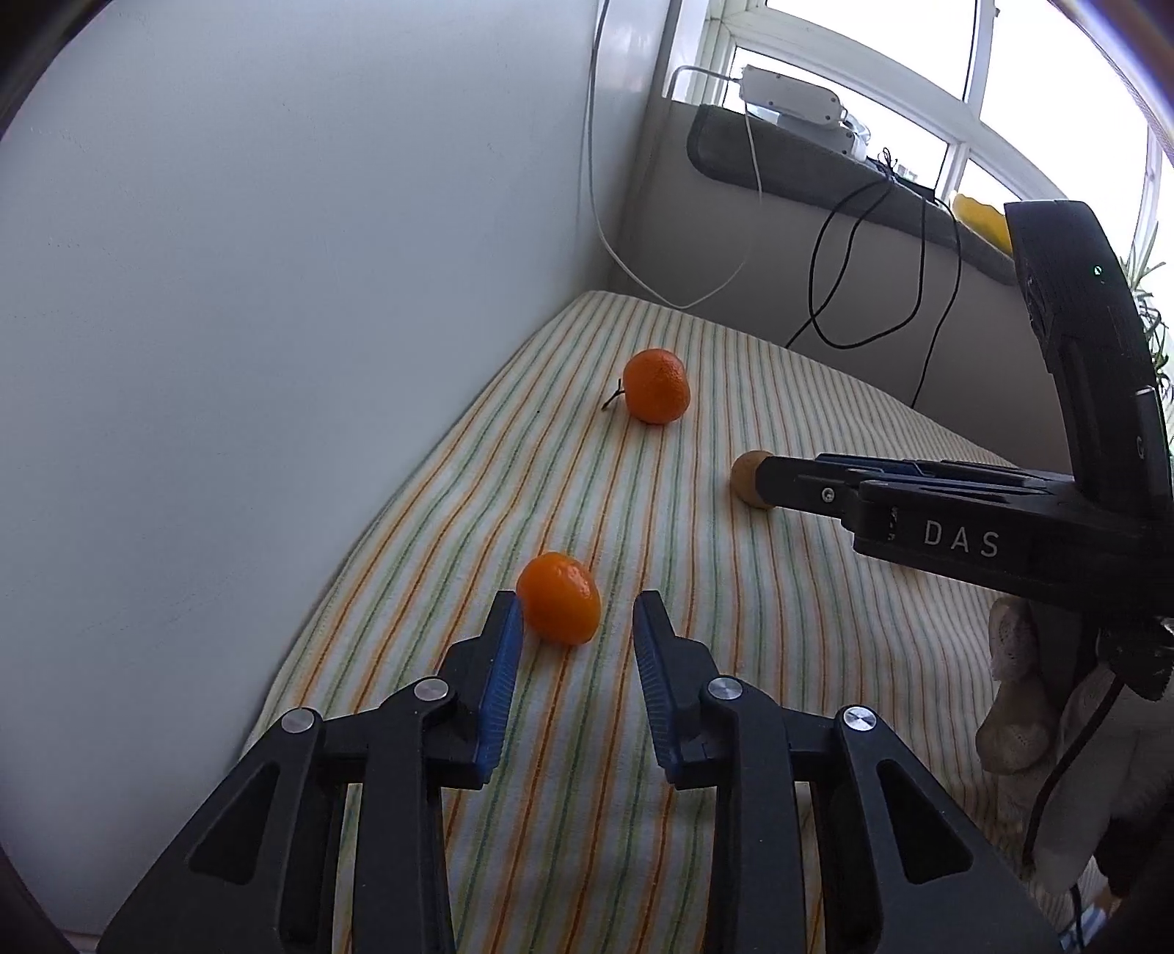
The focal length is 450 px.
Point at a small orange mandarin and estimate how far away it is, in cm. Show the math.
Location: (556, 588)
Opposite edges: (546, 553), (572, 644)
Size in the image = sqrt((572 - 546)**2 + (644 - 553)**2) = 95 px
True size ~ 2.8 cm
Distance = focal length * true size / size in the image = 450 * 2.8 / 95 = 13.3 cm
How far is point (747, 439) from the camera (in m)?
0.230
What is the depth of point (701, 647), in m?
0.091
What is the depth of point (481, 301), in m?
0.186
